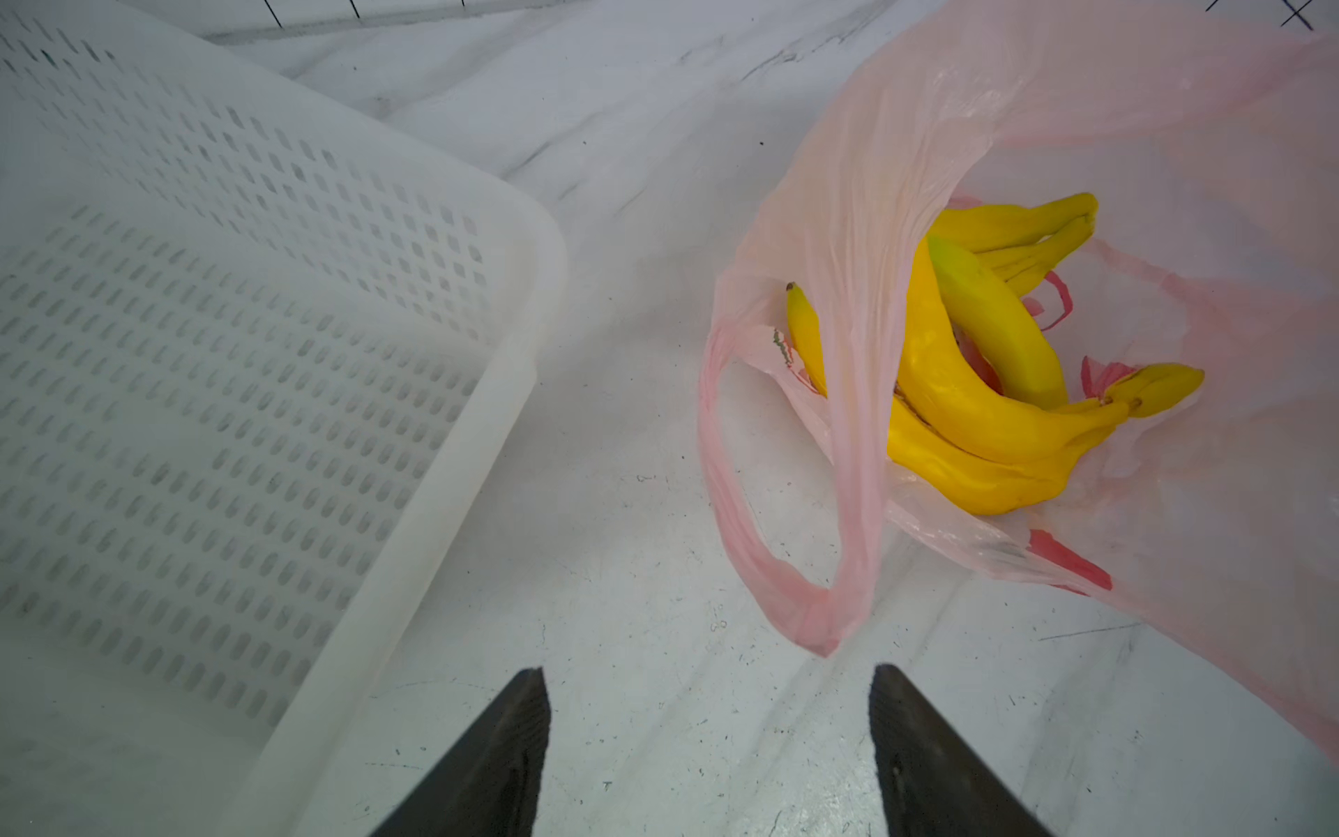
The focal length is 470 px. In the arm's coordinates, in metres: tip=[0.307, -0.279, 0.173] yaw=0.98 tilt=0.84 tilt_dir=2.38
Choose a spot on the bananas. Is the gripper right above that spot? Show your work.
Bananas: at (971, 406)
Spot straight below the gripper: (635, 639)
Offset right in the image ≈ 0.168 m
Offset up in the image ≈ 0.107 m
Image right, in the arm's axes = (cos(yaw), sin(yaw)) = (cos(0.98), sin(0.98)) = (0.557, 0.830)
Image up, in the arm's axes = (-sin(yaw), cos(yaw)) = (-0.830, 0.557)
Move = offset right × image right + offset up × image up = 0.168 × (0.557, 0.830) + 0.107 × (-0.830, 0.557) = (0.005, 0.199) m
Target = tip + move = (0.307, -0.279) + (0.005, 0.199) = (0.312, -0.080) m
Distance to move = √(0.005² + 0.199²) = 0.199 m
Lined up (within 0.02 m)? 0.199 ≥ 0.02, so no
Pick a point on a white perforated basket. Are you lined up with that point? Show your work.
White perforated basket: at (218, 363)
Spot straight below the gripper: (635, 639)
Offset right in the image ≈ -0.219 m
Offset up in the image ≈ 0.126 m
Image right, in the arm's axes = (cos(yaw), sin(yaw)) = (cos(0.98), sin(0.98)) = (0.557, 0.830)
Image up, in the arm's axes = (-sin(yaw), cos(yaw)) = (-0.830, 0.557)
Move = offset right × image right + offset up × image up = -0.219 × (0.557, 0.830) + 0.126 × (-0.830, 0.557) = (-0.227, -0.112) m
Target = tip + move = (0.307, -0.279) + (-0.227, -0.112) = (0.080, -0.391) m
Distance to move = √((-0.227)² + (-0.112)²) = 0.253 m
Lined up (within 0.02 m)? 0.253 ≥ 0.02, so no
